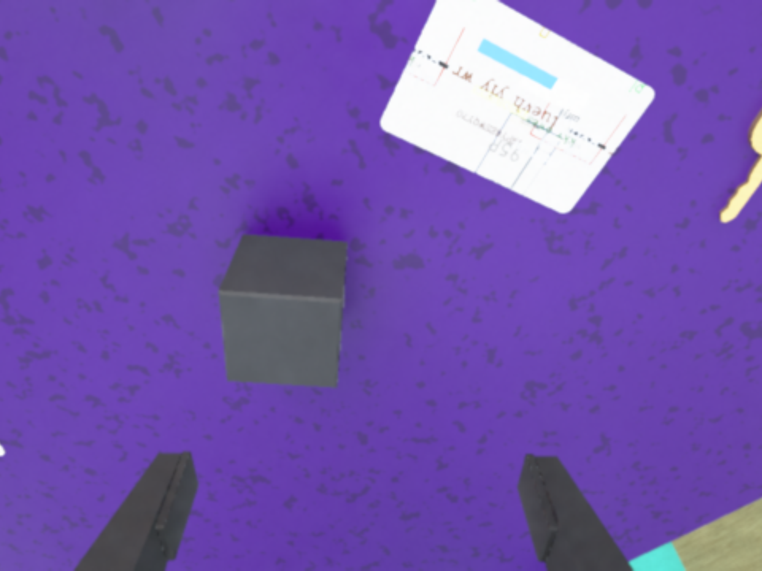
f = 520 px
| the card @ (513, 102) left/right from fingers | 5.6 centimetres to the right |
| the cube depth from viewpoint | 18.9 centimetres |
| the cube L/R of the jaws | left |
